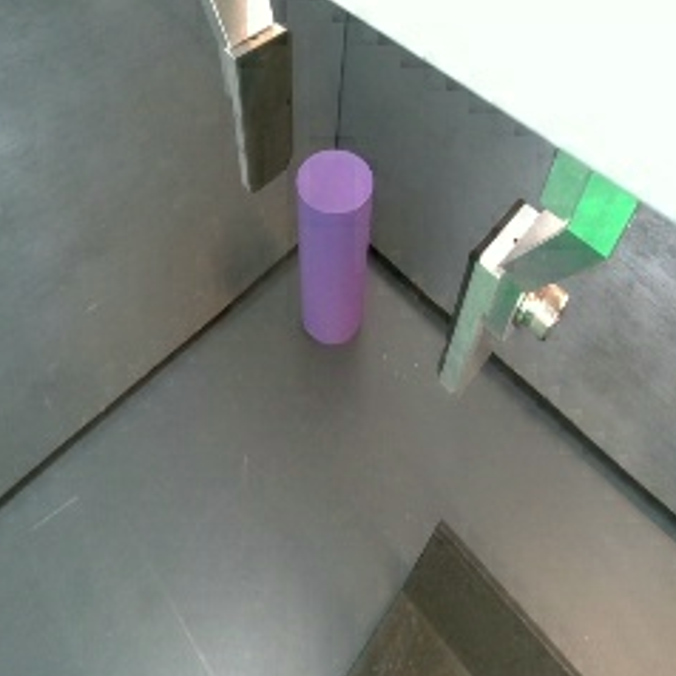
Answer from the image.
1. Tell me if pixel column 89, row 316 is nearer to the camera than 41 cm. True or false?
true
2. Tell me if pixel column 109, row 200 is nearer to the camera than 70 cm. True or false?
true
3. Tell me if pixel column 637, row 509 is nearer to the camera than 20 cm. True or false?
false
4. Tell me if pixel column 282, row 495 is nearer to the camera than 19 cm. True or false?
false
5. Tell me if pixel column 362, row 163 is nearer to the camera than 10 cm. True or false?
false
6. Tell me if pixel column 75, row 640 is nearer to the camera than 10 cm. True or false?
false
